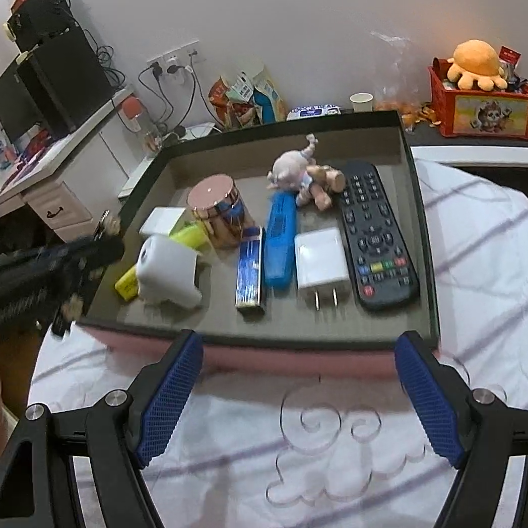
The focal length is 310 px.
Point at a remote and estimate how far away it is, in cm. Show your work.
Location: (376, 238)
Edges: (347, 241), (399, 230)
Size in the image = sqrt((399 - 347)**2 + (241 - 230)**2) = 53 px
Physical size ~ 4.2 cm
Distance from the camera = focal length * physical size / size in the image = 310 * 4.2 / 53 = 24.6 cm
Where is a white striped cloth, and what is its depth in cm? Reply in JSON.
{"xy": [505, 263], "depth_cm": 20.5}
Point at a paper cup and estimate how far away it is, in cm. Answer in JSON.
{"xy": [361, 102], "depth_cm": 89.3}
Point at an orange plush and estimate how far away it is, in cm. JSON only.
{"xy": [476, 63], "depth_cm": 64.4}
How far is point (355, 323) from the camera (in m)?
0.21
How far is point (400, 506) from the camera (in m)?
0.13
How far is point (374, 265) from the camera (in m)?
0.22
